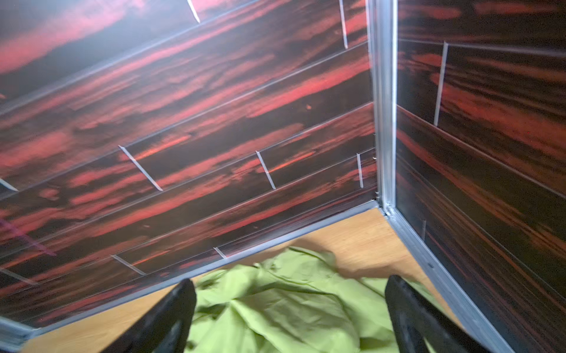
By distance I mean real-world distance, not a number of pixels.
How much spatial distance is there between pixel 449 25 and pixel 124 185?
0.60m

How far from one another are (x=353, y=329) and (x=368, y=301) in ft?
0.20

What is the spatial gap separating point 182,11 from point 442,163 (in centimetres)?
46.4

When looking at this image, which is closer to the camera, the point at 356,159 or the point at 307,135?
the point at 307,135

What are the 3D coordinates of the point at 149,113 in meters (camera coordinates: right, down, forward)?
(-0.249, -0.101, 0.351)

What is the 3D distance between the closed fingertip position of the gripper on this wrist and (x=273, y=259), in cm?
39.1

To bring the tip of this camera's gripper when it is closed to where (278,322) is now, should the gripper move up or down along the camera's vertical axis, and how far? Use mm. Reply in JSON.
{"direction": "down", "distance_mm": 177}

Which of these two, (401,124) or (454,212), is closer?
(454,212)

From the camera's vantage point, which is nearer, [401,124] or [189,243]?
[401,124]

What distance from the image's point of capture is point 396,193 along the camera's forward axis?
533mm

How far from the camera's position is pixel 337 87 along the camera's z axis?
15.57 inches

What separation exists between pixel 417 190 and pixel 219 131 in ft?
1.42

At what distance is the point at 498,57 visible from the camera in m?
0.20

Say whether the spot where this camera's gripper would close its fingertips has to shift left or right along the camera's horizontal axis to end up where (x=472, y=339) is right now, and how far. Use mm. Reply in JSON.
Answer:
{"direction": "right", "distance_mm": 57}

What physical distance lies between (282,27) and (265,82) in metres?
0.09

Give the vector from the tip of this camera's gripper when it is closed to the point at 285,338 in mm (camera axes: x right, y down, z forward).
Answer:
(-4, 182, 203)

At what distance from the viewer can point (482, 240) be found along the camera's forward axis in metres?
0.30

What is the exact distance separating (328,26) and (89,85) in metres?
0.40

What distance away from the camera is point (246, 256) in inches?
22.36

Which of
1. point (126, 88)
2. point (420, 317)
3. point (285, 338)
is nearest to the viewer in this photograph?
point (420, 317)

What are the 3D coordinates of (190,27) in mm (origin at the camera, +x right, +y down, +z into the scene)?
(-149, -211, 302)

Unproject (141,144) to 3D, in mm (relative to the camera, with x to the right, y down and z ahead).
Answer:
(-280, -53, 376)

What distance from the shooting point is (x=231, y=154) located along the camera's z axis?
42.3 cm

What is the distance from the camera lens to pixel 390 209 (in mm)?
562

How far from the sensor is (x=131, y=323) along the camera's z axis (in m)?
0.53

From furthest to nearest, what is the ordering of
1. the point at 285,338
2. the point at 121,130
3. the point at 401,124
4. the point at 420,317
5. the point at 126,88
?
the point at 401,124 → the point at 121,130 → the point at 126,88 → the point at 285,338 → the point at 420,317

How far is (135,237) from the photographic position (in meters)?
0.49
